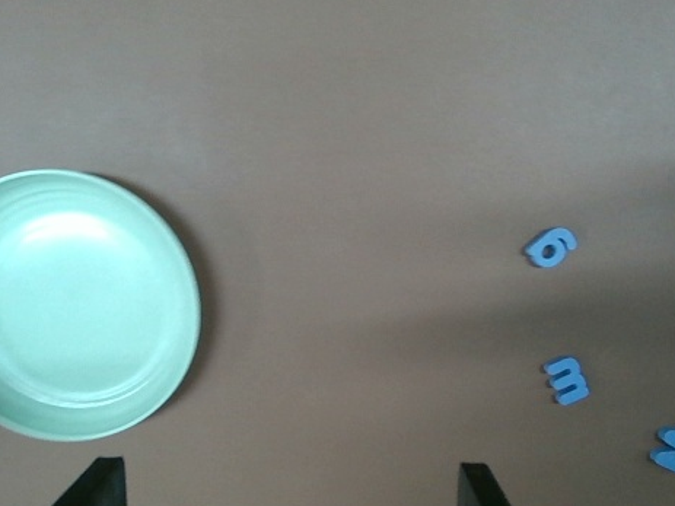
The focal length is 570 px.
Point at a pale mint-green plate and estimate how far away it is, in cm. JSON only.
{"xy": [59, 302], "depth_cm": 42.4}
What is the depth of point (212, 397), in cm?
44.3
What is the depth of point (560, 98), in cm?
41.1
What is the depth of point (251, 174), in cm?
41.6
